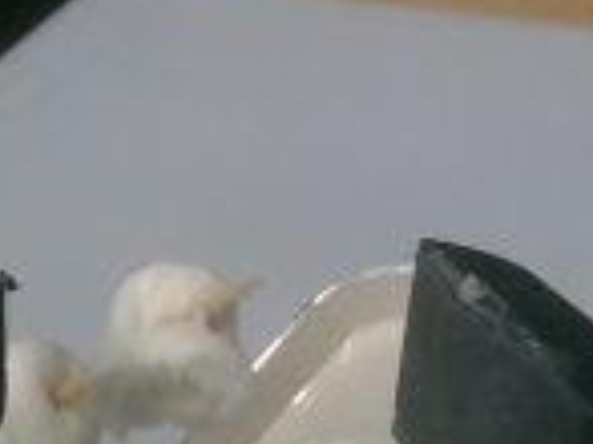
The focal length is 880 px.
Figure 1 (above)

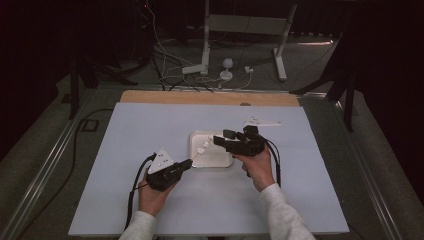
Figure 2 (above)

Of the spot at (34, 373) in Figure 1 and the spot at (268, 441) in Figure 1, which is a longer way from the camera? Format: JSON {"value": "spot at (268, 441) in Figure 1"}
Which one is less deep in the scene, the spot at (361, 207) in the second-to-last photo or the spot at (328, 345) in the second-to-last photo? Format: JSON {"value": "spot at (328, 345) in the second-to-last photo"}
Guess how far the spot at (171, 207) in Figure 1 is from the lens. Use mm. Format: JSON {"value_mm": 376}
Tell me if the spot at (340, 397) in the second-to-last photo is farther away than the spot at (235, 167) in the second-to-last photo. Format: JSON {"value": false}
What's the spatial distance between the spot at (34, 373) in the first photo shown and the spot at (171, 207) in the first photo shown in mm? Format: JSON {"value_mm": 253}
